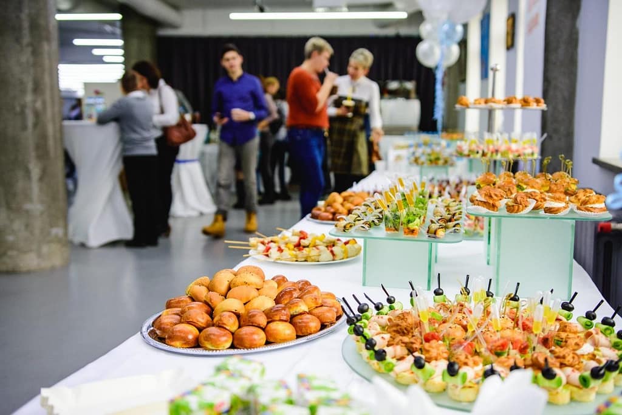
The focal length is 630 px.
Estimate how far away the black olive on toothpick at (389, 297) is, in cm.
130.0
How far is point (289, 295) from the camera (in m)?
1.323
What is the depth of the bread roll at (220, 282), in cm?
135.6
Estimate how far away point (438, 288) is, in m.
1.354
